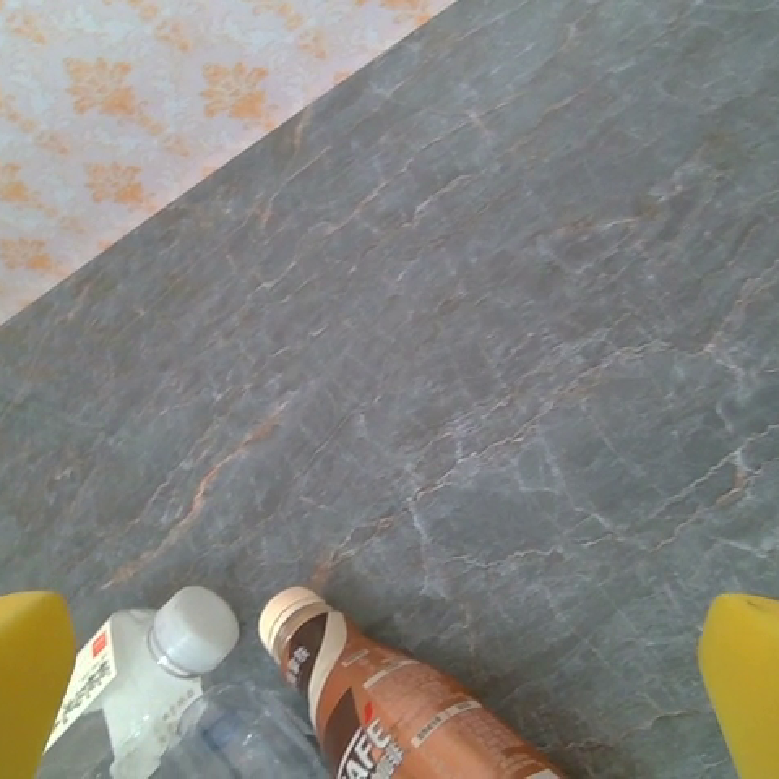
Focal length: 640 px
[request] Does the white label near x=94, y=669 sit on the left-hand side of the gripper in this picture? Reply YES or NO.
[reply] YES
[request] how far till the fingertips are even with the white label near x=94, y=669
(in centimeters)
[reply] 15.3 centimeters
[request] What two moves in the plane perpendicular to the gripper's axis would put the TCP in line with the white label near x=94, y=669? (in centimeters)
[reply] 14.6 centimeters left, then 19.5 centimeters down
